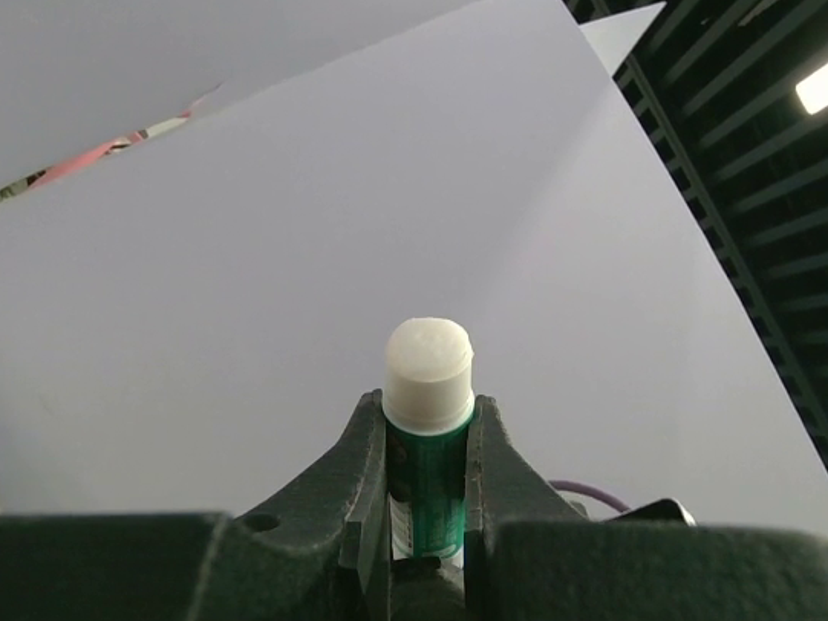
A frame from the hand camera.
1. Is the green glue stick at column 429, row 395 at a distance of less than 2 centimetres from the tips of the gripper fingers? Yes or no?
no
